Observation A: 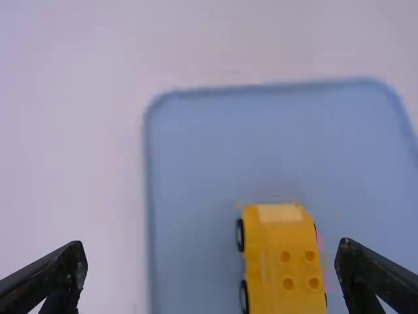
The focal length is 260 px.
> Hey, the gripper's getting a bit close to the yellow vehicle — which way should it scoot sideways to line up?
right
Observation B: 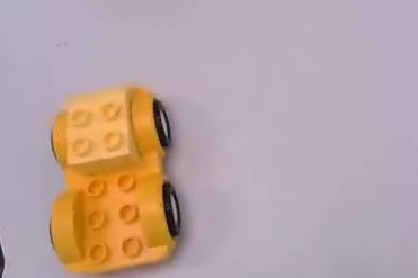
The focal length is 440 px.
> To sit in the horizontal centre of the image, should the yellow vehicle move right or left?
right
